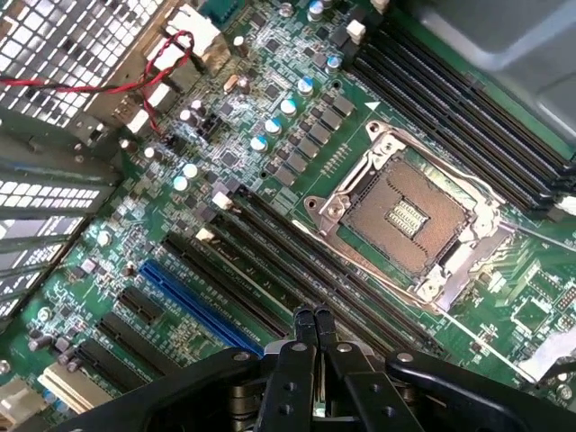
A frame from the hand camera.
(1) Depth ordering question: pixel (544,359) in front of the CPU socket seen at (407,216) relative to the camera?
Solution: Yes
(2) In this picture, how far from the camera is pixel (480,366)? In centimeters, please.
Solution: 20.3 cm
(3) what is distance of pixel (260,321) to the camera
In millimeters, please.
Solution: 197 mm
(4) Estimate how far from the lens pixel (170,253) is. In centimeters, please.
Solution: 20.0 cm
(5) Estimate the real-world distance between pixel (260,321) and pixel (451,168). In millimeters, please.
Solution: 137 mm
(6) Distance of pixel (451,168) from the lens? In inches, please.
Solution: 7.8 in
